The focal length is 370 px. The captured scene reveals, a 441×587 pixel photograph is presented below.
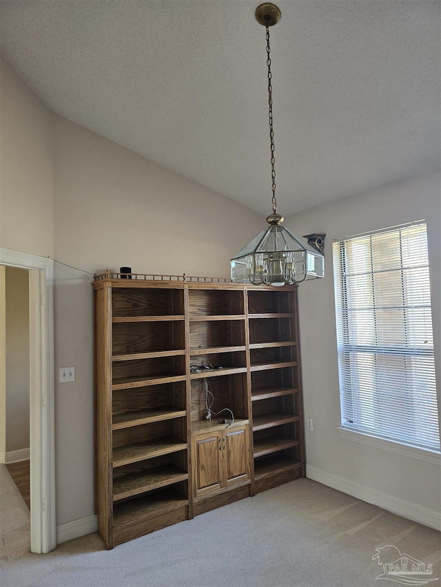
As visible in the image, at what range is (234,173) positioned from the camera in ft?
10.7

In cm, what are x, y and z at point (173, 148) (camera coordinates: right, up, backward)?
(-38, 118, -303)

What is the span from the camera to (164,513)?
284 centimetres

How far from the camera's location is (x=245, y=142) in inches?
109

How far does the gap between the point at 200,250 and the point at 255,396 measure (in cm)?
147

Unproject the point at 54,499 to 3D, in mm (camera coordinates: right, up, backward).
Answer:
(-1181, -1467, -2650)

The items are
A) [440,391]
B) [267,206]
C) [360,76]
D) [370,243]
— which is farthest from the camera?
[267,206]

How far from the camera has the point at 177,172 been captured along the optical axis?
3438 millimetres

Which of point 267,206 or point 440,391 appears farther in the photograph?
point 267,206

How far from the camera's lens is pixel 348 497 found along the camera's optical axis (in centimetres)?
320

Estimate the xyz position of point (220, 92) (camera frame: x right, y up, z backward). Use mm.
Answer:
(-2, 1237, -2295)

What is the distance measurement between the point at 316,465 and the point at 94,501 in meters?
2.03

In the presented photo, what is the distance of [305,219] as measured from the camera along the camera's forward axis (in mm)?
3756

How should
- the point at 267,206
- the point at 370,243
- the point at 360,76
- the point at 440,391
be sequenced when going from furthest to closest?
the point at 267,206 > the point at 370,243 > the point at 440,391 > the point at 360,76

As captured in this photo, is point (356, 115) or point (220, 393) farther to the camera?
point (220, 393)

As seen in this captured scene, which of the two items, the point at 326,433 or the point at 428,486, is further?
the point at 326,433

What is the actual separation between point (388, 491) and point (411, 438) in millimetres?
496

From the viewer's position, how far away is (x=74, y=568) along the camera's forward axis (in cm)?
239

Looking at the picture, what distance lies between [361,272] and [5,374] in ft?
13.3

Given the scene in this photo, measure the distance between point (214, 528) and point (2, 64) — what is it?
3462mm

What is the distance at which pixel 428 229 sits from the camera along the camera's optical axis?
2.76 meters

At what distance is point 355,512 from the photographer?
117 inches

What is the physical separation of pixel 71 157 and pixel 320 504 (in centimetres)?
347
